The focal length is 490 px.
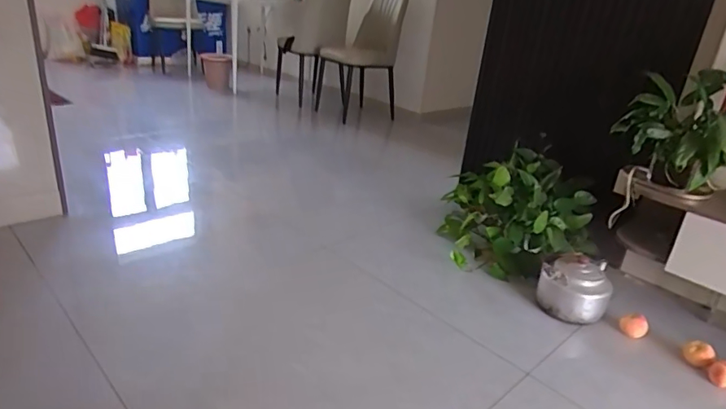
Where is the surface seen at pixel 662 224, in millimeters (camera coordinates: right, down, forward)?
(967, 64, 1587)

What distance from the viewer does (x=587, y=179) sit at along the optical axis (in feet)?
5.498

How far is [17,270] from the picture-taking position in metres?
1.442

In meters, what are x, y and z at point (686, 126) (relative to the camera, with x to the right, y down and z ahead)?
(0.911, -0.219, 1.387)

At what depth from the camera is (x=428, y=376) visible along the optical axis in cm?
125.8

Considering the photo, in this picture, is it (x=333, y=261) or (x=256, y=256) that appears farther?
(x=256, y=256)

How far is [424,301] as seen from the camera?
5.034 feet

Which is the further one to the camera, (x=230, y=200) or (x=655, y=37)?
(x=230, y=200)

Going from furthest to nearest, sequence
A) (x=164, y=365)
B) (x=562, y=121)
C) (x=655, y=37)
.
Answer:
(x=562, y=121) > (x=655, y=37) > (x=164, y=365)

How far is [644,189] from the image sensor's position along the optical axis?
1.497m

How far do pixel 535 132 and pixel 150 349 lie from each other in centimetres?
151.5

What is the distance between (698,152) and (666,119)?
17.5 cm

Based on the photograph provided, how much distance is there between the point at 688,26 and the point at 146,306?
188.0cm

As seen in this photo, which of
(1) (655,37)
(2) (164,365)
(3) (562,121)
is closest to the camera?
(2) (164,365)

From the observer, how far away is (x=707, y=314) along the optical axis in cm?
148.7

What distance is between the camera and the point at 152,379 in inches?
52.90

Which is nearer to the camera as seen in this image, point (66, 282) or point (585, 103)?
point (66, 282)

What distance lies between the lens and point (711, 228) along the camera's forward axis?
50.81 inches

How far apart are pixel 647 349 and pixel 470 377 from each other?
55.7 cm

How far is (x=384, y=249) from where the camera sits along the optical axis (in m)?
1.715

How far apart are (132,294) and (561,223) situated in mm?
1391

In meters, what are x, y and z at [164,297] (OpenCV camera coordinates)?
(-0.621, 0.292, 1.542)

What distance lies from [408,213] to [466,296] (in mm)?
695
